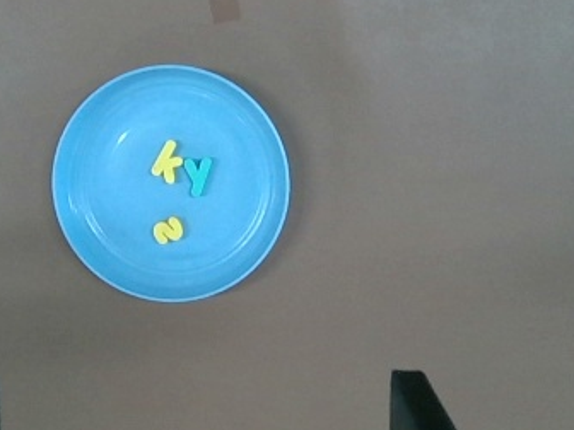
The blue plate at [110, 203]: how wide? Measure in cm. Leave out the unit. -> 19.8
